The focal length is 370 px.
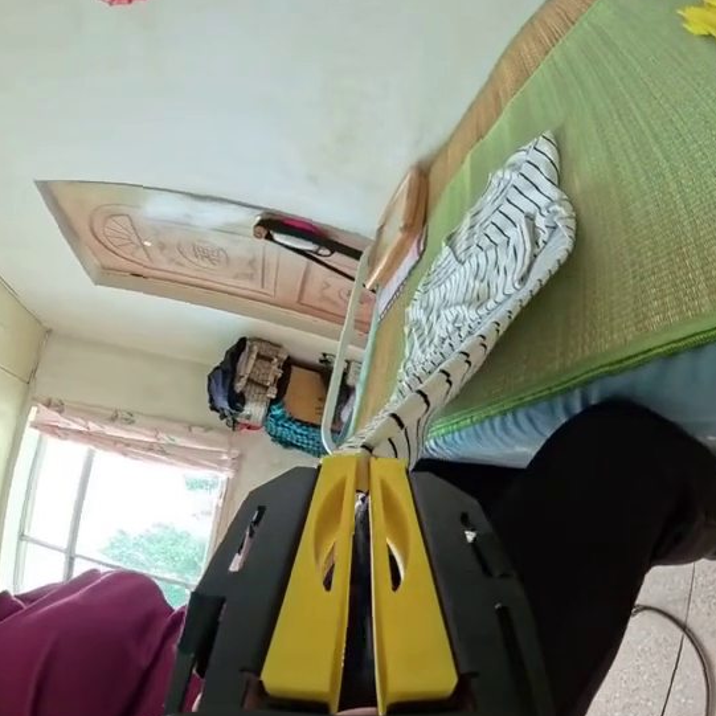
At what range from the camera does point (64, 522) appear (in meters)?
3.023

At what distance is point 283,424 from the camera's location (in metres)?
3.167

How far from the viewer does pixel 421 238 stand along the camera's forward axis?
124.9 centimetres

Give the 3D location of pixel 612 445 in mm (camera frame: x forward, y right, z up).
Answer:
(295, 237, -67)

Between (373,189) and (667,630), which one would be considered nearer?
(667,630)

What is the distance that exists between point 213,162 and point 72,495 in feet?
12.005

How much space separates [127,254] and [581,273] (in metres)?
2.794

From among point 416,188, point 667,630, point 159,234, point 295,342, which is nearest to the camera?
point 667,630

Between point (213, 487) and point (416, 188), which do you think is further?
point (213, 487)

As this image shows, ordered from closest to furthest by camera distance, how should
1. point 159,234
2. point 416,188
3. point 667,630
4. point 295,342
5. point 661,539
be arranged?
1. point 661,539
2. point 667,630
3. point 416,188
4. point 159,234
5. point 295,342

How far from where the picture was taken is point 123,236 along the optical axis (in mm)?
2175

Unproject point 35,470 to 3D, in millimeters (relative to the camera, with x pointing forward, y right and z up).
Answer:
(3100, -3599, -956)

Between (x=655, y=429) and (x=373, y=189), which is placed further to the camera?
(x=373, y=189)

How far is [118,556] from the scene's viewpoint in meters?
3.018

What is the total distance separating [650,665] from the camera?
49.6 cm

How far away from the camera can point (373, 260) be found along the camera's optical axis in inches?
64.53

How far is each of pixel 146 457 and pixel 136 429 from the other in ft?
0.953

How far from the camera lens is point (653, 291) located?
0.308 metres

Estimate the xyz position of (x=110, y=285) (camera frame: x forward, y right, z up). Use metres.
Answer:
(2.610, -1.906, 0.681)

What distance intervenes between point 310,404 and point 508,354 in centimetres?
271.7

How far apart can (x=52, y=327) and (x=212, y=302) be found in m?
2.303

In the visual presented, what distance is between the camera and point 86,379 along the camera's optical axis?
3386 millimetres

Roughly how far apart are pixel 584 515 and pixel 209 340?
11.180ft
